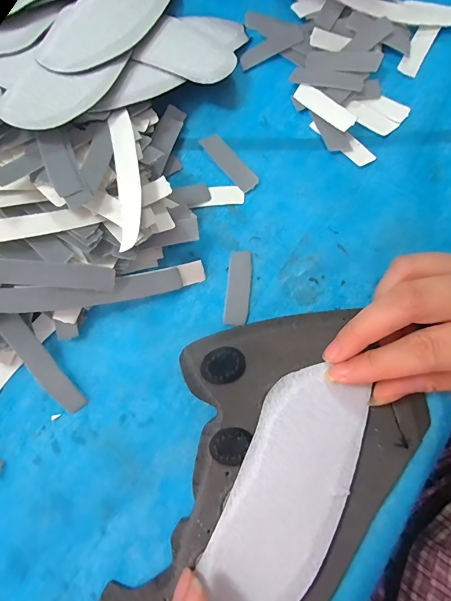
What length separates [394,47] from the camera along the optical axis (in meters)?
0.236

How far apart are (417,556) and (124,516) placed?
0.255m

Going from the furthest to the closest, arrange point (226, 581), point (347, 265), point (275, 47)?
point (275, 47)
point (347, 265)
point (226, 581)

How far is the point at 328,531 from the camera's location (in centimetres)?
17.3

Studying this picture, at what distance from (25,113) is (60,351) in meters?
0.132

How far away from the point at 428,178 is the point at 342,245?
2.86 inches

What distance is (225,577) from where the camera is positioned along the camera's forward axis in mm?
170

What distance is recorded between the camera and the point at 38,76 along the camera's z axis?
7.41 inches

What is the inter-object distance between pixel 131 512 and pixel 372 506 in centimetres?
12.7

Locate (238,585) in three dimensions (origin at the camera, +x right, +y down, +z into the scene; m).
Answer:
(0.006, 0.140, 0.169)

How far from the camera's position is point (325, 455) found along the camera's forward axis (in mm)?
180

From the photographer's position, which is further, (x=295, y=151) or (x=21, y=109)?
(x=295, y=151)

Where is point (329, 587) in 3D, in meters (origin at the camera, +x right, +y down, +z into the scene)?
(0.052, 0.143, 0.174)

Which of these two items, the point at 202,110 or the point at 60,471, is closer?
the point at 60,471

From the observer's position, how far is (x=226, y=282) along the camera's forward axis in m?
0.207

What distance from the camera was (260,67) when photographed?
236mm

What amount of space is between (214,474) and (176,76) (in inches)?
9.31

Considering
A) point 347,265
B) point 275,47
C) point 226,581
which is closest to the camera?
point 226,581

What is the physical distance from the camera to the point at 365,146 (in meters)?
0.224

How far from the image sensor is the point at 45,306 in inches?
7.18

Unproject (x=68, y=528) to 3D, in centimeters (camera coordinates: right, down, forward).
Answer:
(-8.3, 12.0, 17.7)

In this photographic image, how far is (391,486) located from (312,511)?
4.5 centimetres
